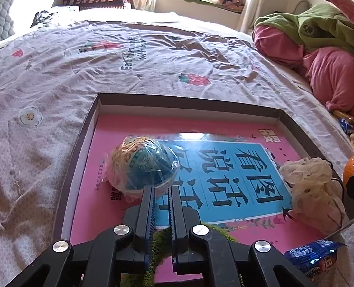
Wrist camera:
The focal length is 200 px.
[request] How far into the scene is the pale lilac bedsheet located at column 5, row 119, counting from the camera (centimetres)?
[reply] 19.0
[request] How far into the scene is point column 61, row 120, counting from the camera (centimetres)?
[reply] 22.8
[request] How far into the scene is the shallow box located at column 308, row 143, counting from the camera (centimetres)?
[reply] 25.6
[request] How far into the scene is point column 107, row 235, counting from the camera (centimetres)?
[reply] 7.1
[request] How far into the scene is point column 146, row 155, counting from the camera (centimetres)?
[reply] 14.1
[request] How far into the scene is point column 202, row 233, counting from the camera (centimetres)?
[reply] 7.6
